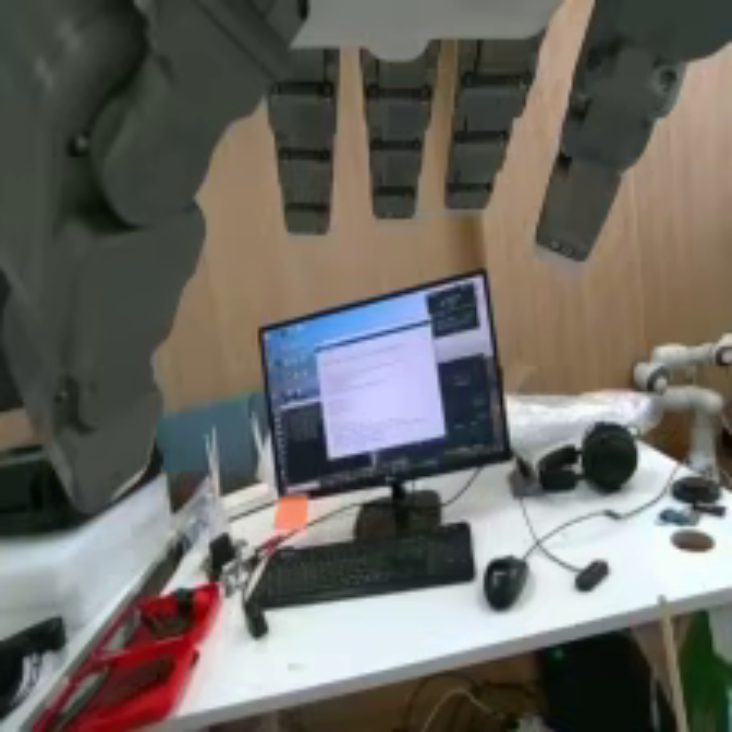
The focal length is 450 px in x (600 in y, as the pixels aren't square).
the monitor near (393, 390) real-world length (cm) = 52.5
proximity winner the mouse near (504, 580) vs the monitor near (393, 390) = mouse
